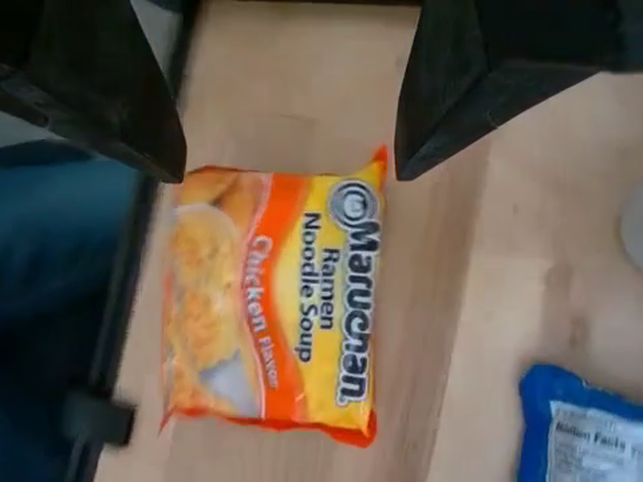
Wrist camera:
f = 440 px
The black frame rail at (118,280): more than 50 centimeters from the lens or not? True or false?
False.

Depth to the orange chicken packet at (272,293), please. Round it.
About 20 centimeters.

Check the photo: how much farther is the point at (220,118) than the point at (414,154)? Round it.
About 18 centimeters.

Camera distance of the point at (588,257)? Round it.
About 20 centimeters.

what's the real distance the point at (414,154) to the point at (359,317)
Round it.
About 12 centimeters.

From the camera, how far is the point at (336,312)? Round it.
About 19 centimeters.

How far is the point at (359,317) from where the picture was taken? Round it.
About 19 centimeters.

